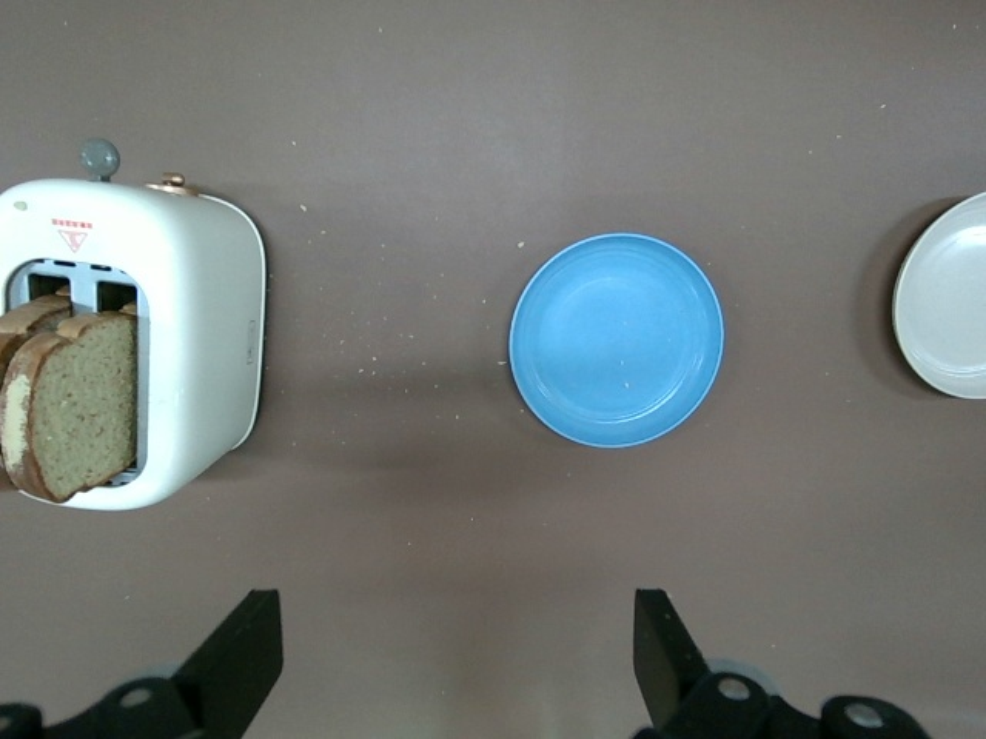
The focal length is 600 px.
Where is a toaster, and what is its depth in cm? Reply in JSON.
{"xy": [165, 247], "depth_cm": 37.9}
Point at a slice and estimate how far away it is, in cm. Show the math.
Position in the image: (70, 384)
Endpoints: (68, 319), (68, 498)
Apparent size = 498 - 319 = 179 px
Actual size ≈ 10.8 cm
Distance = focal length · actual size / apparent size = 600 · 10.8 / 179 = 36.2 cm
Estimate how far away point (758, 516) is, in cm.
61.8
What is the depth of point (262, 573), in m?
0.602
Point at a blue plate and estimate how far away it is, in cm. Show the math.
Position in the image: (618, 319)
Endpoints: (510, 341), (723, 341)
Apparent size = 723 - 510 = 213 px
Actual size ≈ 19.9 cm
Distance = focal length · actual size / apparent size = 600 · 19.9 / 213 = 56.1 cm
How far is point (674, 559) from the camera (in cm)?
62.3
